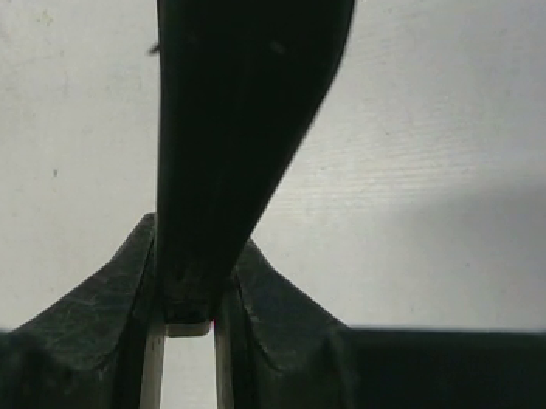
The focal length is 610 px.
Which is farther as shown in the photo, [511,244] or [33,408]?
[511,244]

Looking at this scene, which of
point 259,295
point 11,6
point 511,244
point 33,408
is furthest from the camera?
point 11,6

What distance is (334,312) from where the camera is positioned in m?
0.372

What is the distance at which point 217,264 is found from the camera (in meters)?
0.087

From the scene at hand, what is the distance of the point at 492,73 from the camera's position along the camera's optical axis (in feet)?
1.143

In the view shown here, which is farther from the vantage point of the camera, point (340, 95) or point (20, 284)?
point (20, 284)

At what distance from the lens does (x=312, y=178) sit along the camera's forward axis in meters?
0.380

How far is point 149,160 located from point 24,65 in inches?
5.76

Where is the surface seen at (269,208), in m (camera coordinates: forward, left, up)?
(0.388, 0.003, -0.002)

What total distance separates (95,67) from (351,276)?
0.240 meters

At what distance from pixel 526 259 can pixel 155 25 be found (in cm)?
28.0

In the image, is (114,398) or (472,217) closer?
(114,398)

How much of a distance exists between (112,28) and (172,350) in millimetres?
236

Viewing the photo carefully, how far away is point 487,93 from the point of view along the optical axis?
34.9cm

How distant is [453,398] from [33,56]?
19.30 inches

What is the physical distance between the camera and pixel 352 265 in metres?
0.369

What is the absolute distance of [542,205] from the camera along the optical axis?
1.108ft

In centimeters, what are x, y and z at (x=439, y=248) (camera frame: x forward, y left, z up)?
(35.4, -9.1, -2.4)

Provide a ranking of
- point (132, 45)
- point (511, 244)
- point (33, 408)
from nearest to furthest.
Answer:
point (33, 408)
point (511, 244)
point (132, 45)

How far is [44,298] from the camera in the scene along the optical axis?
0.445m

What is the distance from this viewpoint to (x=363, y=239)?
0.368 metres

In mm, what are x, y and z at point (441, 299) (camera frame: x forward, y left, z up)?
(353, -91, -51)

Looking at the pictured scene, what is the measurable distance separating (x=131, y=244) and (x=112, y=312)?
3.4 cm
